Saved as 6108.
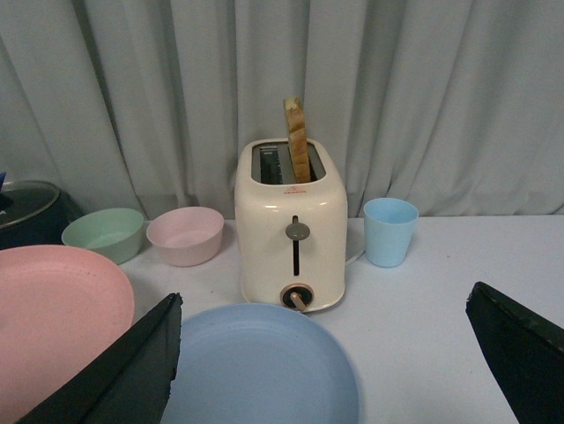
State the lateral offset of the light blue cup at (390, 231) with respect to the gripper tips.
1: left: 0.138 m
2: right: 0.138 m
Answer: 2: right: 0.138 m
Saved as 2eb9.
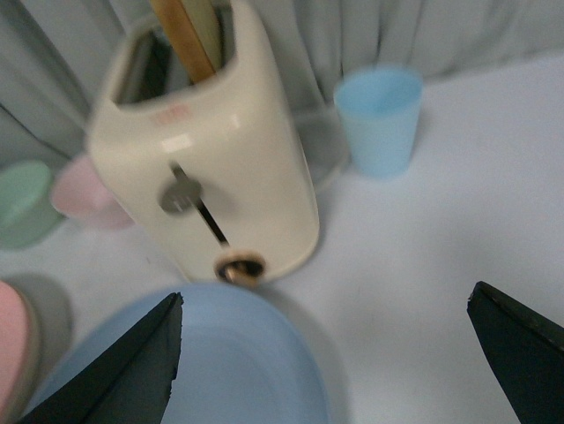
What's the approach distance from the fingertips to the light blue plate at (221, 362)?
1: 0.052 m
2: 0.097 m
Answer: 2: 0.097 m
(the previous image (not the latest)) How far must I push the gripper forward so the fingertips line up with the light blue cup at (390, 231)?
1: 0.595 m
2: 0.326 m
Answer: 2: 0.326 m
